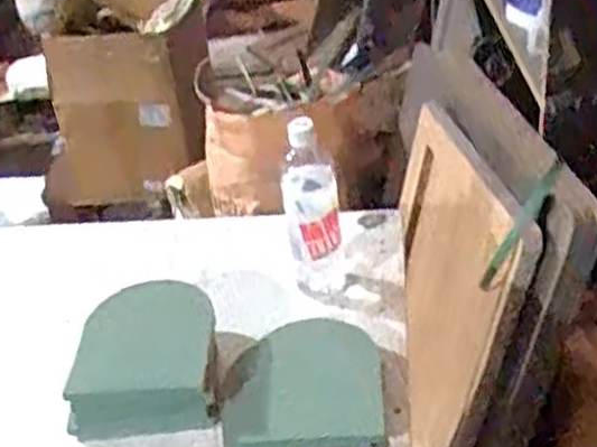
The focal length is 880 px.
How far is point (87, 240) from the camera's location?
4.157ft

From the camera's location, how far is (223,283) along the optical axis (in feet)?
3.824

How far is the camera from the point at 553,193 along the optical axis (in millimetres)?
1171

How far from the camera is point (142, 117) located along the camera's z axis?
2.344m

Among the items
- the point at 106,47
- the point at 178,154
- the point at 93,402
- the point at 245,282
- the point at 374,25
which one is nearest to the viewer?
the point at 93,402

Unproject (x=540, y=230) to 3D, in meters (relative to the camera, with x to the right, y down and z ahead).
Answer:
(0.330, 0.009, 1.193)

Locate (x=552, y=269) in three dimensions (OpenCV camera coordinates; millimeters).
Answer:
(353, 64, 1217)

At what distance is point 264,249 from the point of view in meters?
1.154

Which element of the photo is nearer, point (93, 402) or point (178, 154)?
point (93, 402)

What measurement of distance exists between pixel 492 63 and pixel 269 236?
2.283 feet

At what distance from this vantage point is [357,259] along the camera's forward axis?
1.123 meters

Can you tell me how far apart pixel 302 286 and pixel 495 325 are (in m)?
0.370

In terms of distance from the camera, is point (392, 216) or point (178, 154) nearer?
point (392, 216)

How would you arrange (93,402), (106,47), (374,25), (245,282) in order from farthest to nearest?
(106,47), (374,25), (245,282), (93,402)

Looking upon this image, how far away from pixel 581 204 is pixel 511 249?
4.53 inches

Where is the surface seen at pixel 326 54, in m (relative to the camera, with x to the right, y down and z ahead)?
(0.073, -0.440, 2.275)

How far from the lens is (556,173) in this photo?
119.1cm

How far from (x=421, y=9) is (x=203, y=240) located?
117.8 cm

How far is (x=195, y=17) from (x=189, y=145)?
0.388m

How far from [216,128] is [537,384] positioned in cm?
75.2

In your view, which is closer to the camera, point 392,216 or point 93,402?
point 93,402

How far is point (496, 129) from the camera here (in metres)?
1.796

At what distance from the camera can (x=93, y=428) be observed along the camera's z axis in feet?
2.995
